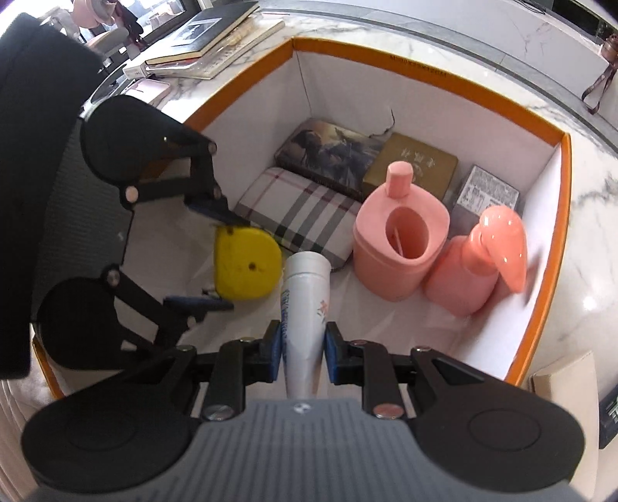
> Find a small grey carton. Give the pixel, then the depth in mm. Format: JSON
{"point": [486, 189], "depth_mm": 171}
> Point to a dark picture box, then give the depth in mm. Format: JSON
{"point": [328, 151], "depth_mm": 224}
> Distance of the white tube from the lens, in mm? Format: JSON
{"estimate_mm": 130}
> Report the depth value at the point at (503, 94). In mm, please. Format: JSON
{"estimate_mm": 262}
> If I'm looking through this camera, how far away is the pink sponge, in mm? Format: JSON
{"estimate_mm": null}
